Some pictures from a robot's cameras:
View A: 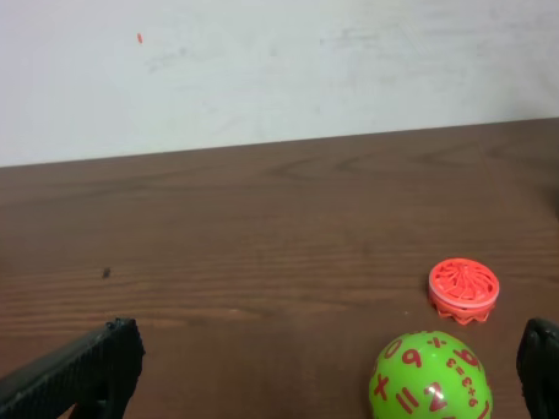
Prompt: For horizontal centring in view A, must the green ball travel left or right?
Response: Left

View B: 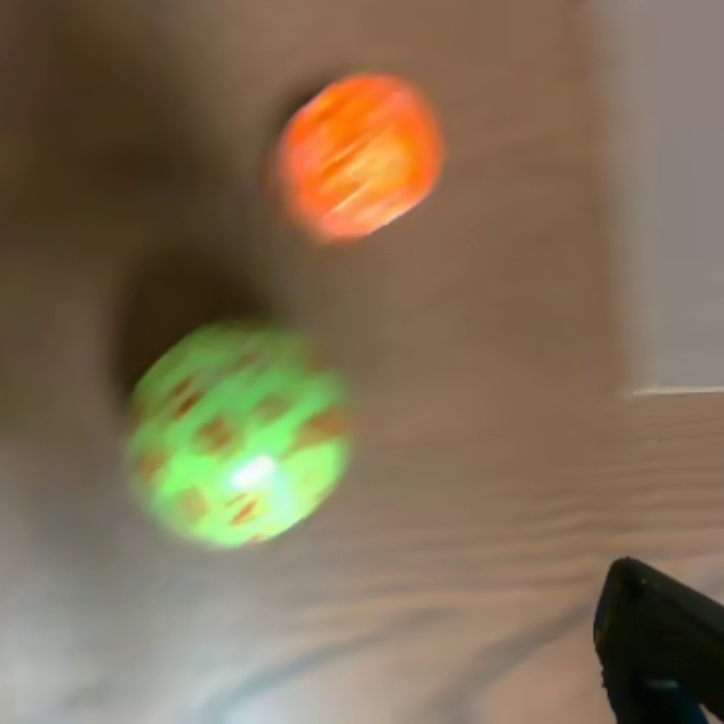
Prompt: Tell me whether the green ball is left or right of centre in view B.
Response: Left

